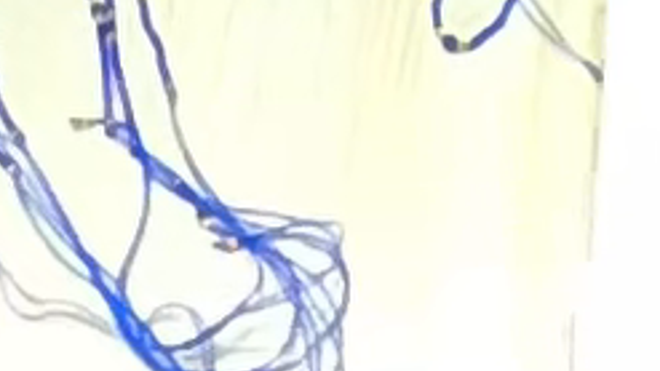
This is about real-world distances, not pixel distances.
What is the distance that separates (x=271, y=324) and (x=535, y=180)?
0.076 metres

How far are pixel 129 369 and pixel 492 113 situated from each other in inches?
4.45

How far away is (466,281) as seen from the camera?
1.281 feet

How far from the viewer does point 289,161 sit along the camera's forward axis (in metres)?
0.415

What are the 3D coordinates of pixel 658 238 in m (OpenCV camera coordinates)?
(0.075, 0.012, 0.378)

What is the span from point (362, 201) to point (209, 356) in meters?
0.056

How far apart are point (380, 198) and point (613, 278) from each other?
0.063 m

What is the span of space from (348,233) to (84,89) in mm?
80

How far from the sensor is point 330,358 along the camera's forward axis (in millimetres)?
382

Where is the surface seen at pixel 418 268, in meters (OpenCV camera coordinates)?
(0.021, 0.020, 0.395)

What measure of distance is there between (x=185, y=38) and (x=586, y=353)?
5.48 inches

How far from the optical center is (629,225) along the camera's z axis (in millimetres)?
383

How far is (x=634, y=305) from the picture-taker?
1.218 feet

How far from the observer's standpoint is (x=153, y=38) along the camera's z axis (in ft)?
1.436

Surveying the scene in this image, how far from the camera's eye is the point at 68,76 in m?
0.431

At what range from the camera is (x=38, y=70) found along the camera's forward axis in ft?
1.416

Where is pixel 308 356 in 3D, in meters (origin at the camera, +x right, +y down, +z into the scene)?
(-0.005, 0.039, 0.382)

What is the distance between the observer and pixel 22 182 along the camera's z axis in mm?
411
